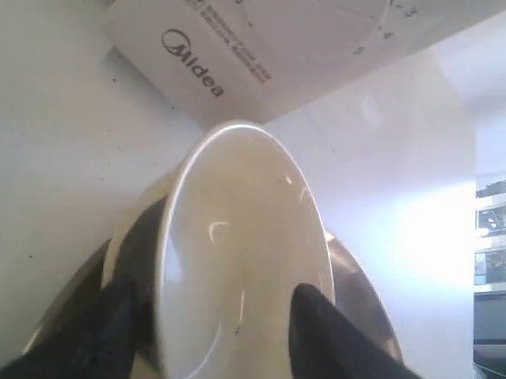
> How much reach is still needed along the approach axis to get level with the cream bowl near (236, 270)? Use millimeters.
Roughly 81 millimeters ahead of the tips.
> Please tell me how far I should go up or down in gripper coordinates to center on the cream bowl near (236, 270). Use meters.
You'd move 0.033 meters down.
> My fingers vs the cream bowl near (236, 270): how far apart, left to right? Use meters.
0.011 meters to the right, more or less.
